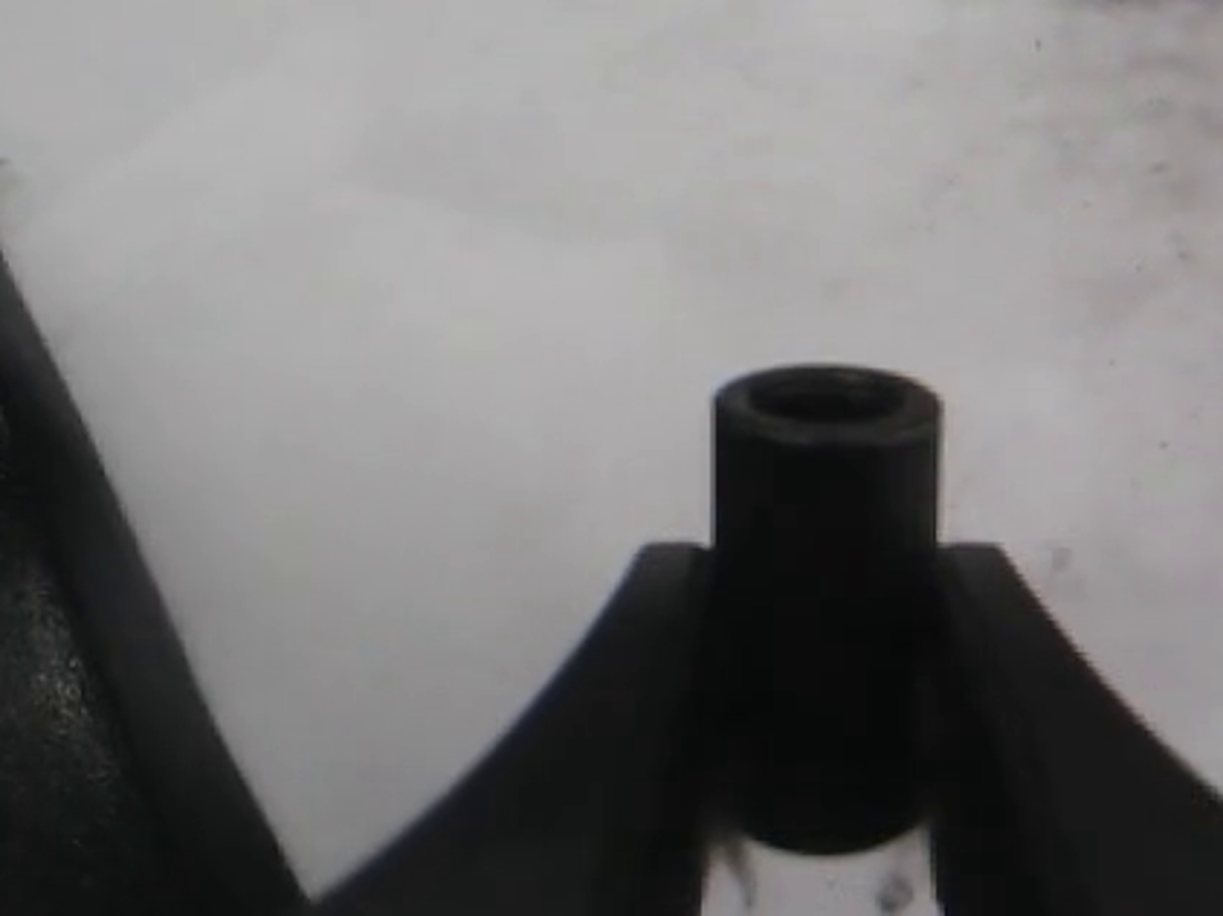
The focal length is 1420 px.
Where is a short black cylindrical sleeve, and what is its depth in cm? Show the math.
Location: (827, 462)
Edge pixels: (816, 854), (826, 367)
Size in pixels = √((826 − 816)² + (854 − 367)²) = 487 px
Physical size ≈ 3.8 cm
Depth = focal length × physical size ÷ size in pixels = 1420 × 3.8 ÷ 487 = 11.1 cm
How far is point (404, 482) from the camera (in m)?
0.273
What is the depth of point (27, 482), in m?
0.281
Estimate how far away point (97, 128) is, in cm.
37.0
